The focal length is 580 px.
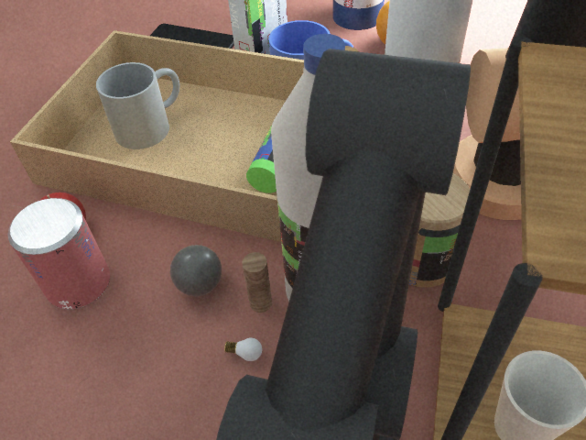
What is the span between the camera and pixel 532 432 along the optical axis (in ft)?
1.540

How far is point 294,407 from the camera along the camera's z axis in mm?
299

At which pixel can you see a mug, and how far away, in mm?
[139, 110], 764 mm

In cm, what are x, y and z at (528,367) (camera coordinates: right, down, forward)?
(20.5, 12.8, 50.3)

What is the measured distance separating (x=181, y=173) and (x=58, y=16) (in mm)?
506

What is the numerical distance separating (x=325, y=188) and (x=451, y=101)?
7.9 centimetres

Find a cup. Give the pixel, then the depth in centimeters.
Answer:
(539, 397), 52.6 centimeters

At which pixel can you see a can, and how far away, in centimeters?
(59, 252), 57.4 centimeters

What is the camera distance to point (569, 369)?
48.3 centimetres

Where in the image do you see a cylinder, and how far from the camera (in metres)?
(257, 281), 0.590 metres

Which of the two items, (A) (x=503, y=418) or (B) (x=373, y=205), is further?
(A) (x=503, y=418)

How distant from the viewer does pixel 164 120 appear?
2.666ft

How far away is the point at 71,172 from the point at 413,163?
0.551m

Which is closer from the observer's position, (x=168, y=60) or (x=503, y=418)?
(x=503, y=418)

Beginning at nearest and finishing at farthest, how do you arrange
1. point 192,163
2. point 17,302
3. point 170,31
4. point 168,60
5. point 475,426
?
point 475,426 → point 17,302 → point 192,163 → point 168,60 → point 170,31

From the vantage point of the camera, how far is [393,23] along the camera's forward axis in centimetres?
63.1

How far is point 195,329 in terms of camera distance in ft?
2.049

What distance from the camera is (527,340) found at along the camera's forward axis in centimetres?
59.0

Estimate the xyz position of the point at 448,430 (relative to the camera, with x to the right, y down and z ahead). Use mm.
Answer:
(108, 146, 403)

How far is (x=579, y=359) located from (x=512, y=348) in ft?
0.209

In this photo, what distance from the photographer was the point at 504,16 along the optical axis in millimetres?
996
